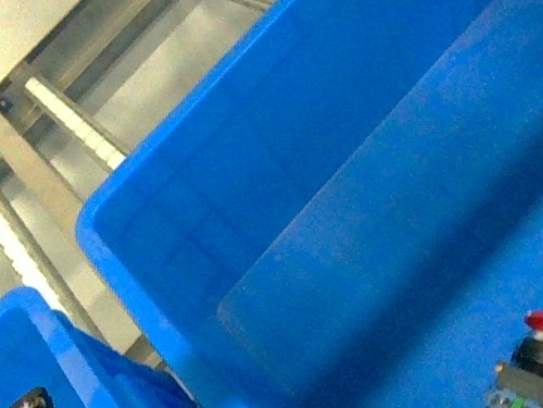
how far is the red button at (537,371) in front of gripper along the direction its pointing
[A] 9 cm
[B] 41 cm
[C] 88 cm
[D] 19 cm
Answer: D
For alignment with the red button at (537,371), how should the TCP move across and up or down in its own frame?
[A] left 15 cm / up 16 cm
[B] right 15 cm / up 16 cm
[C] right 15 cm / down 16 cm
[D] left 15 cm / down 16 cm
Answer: C
